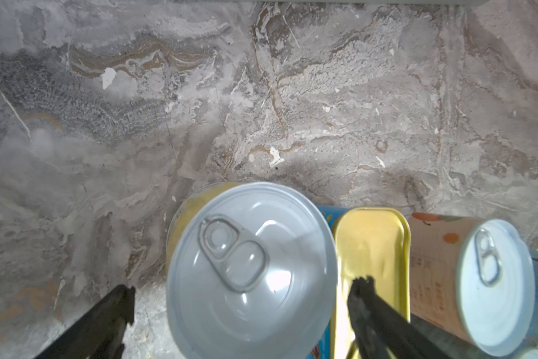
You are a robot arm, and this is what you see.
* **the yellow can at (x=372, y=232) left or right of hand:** right
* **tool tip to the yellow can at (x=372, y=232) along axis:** 3.4 cm
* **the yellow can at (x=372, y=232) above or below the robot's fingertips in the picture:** above
